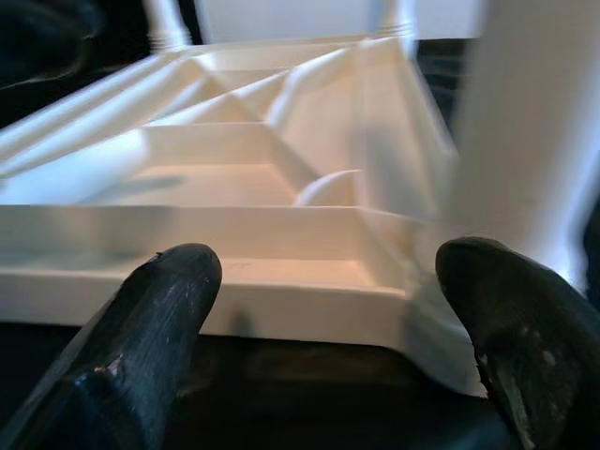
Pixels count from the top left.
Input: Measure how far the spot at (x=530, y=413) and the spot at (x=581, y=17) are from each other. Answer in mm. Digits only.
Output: 81
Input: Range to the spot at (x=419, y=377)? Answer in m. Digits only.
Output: 0.148
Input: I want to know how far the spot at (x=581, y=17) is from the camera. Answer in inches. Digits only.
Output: 3.2
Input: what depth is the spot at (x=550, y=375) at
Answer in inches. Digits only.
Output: 2.4
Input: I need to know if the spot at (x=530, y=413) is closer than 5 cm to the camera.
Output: No.
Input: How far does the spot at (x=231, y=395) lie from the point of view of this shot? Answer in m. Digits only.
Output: 0.150
